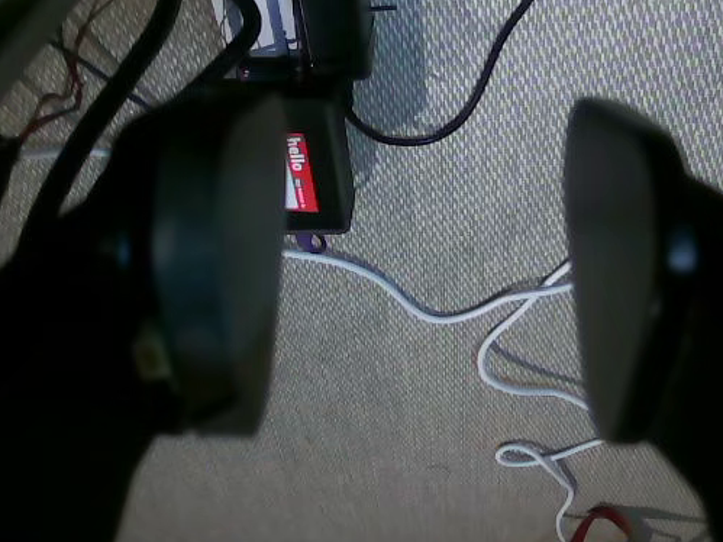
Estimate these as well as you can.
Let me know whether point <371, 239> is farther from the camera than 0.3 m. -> Yes
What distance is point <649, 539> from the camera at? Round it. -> 1.05 m
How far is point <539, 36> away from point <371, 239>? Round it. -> 0.25 m
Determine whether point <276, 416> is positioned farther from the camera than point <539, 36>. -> Yes
